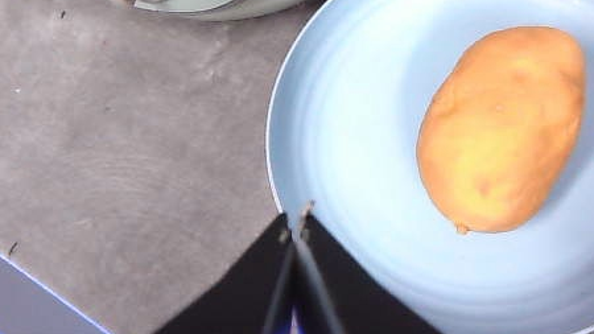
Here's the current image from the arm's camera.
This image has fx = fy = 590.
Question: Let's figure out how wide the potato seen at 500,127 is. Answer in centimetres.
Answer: 5.8 centimetres.

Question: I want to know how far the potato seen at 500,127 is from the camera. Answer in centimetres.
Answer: 23.7 centimetres.

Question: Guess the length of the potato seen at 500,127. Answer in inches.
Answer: 3.6 inches.

